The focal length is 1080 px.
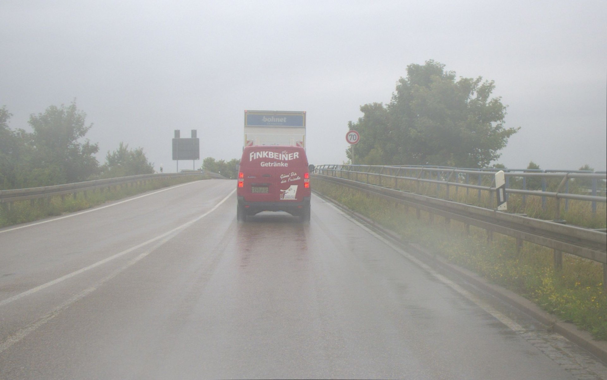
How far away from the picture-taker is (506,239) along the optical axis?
17.2m

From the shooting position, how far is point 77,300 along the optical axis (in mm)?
11929

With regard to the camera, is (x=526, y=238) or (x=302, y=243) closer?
(x=526, y=238)

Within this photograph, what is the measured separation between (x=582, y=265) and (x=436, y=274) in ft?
8.57

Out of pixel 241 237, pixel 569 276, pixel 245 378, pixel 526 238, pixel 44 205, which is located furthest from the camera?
pixel 44 205

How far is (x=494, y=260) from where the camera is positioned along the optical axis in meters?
14.8

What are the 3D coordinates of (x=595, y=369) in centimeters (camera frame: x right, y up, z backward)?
(220, -136, -809)

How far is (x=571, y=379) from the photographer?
7680mm

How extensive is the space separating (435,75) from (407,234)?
42580 millimetres

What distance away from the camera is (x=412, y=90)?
64.2 metres

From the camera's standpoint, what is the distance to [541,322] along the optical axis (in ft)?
33.9

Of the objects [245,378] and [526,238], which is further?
[526,238]

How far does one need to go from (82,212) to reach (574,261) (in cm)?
2082

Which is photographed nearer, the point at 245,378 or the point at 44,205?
the point at 245,378

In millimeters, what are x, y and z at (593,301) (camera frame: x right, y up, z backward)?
(2761, -1082, -10245)

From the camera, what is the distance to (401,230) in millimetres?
23056

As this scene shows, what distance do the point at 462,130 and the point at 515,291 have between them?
40.8m

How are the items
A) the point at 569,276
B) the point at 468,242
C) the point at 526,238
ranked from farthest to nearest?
1. the point at 468,242
2. the point at 526,238
3. the point at 569,276

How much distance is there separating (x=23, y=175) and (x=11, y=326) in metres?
32.5

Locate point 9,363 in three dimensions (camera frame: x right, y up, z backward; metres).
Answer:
(-2.25, -1.35, -8.32)

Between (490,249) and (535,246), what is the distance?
0.67 meters

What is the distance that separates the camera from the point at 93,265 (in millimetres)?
15843

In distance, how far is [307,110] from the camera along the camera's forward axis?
44.0 metres
